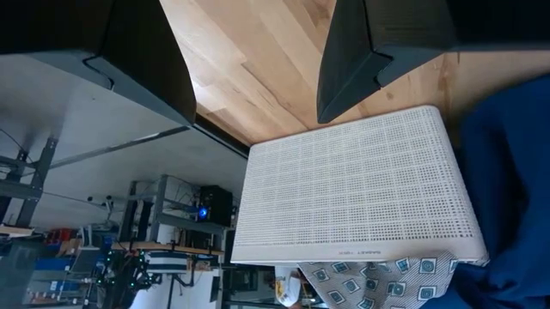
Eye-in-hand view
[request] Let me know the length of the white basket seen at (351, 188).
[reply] Approximately 32.8 cm
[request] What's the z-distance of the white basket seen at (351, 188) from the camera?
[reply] Approximately 40.1 cm
